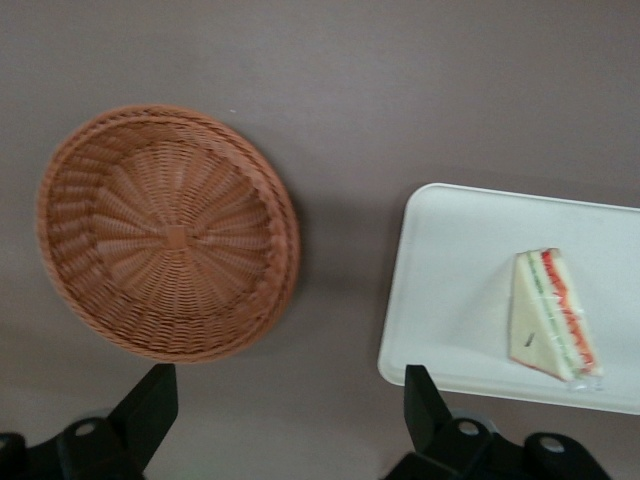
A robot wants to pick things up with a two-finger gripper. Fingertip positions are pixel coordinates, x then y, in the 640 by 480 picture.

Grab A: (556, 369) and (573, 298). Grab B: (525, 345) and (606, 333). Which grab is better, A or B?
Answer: B

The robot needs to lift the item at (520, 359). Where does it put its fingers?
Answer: [[521, 371], [605, 369]]

